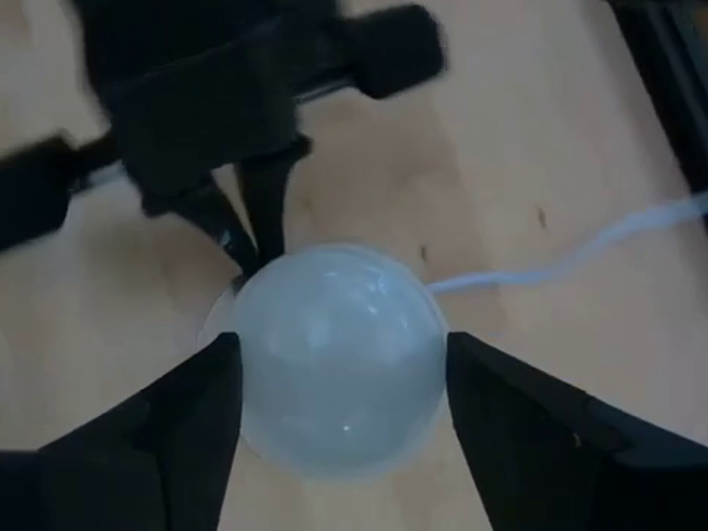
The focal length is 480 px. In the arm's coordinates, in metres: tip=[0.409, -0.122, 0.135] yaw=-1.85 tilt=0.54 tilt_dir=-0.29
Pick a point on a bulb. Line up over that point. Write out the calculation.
Bulb: pixel (337, 370)
Spot straight below the gripper: (342, 349)
Gap right in the picture: about -0.002 m
Gap up in the picture: about -0.005 m
Picture right, in the arm's axes = (cos(yaw), sin(yaw)) = (cos(-1.85), sin(-1.85)) = (-0.276, -0.961)
Picture up, in the arm's axes = (-sin(yaw), cos(yaw)) = (0.961, -0.276)
Move = gap right * picture right + gap up * picture up = -0.002 * (-0.276, -0.961) + (-0.005) * (0.961, -0.276) = (-0.004, 0.003) m
New position = tip + move = (0.409, -0.122) + (-0.004, 0.003) = (0.405, -0.119) m
Distance to move = sqrt((-0.004)^2 + 0.003^2) = 0.005 m
Lined up already (within 0.02 m)? 0.005 < 0.02, so yes
